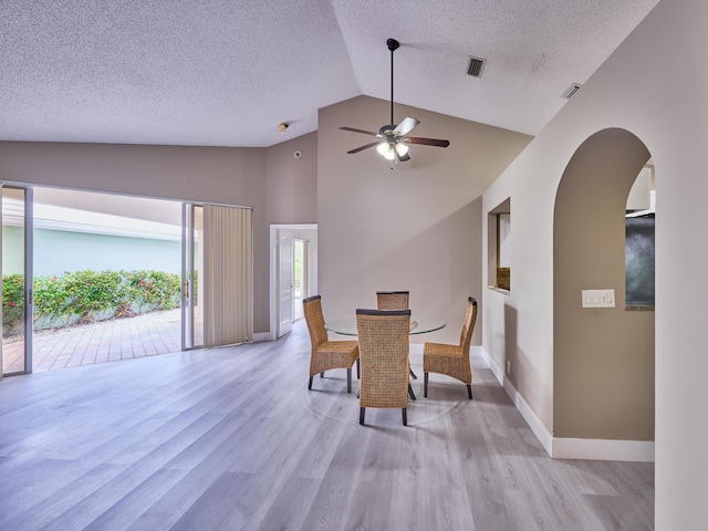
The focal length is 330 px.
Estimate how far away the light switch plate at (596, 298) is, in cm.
218.2
